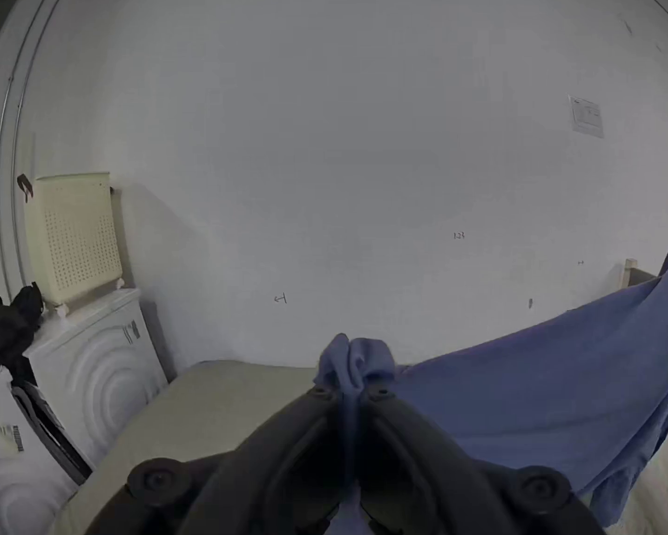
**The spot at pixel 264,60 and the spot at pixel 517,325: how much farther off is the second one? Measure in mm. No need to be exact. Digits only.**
153

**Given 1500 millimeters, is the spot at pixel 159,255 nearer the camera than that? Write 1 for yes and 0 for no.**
1

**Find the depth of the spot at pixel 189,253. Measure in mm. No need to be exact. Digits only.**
936

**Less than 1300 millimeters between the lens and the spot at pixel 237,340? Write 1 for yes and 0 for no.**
1

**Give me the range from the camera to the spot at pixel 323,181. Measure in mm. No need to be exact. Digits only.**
824

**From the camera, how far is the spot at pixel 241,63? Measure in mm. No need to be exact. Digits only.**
734

